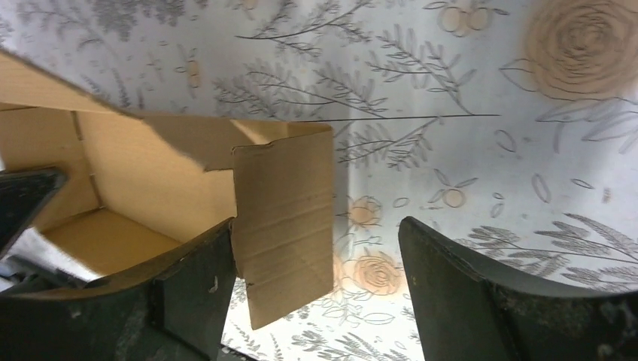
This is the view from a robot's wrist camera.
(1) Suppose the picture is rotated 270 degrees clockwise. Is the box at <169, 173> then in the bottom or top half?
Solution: bottom
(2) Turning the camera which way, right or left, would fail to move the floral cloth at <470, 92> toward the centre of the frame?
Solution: left
